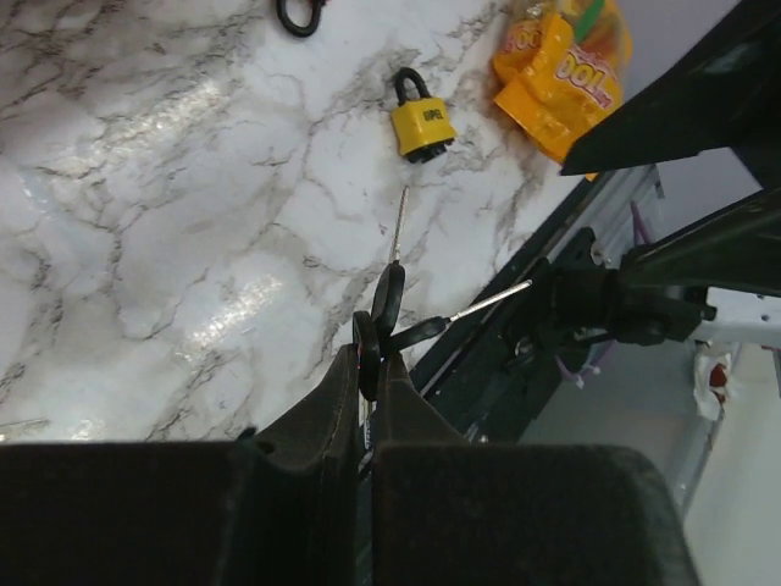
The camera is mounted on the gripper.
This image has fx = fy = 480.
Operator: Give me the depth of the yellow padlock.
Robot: 36 centimetres
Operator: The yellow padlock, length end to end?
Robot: 7 centimetres
